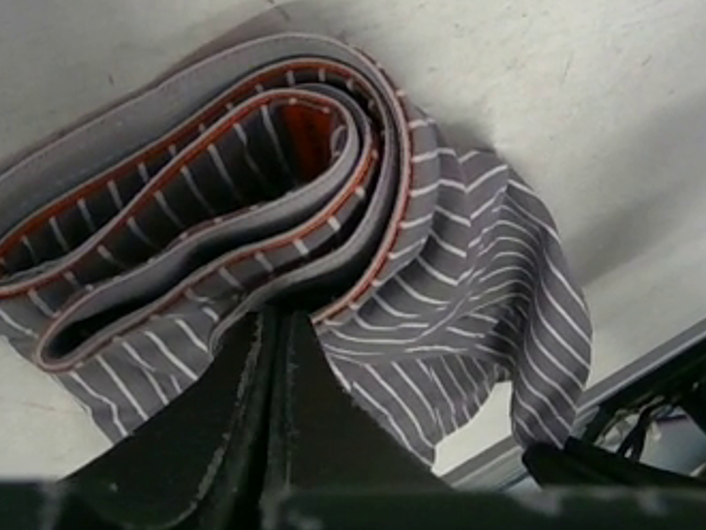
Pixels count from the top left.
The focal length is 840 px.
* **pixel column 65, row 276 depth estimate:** 14.1 centimeters
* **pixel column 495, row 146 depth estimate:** 23.0 centimeters
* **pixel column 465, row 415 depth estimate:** 33.7 centimeters
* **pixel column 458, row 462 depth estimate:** 44.8 centimeters
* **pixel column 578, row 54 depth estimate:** 21.9 centimeters
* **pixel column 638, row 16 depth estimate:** 22.1 centimeters
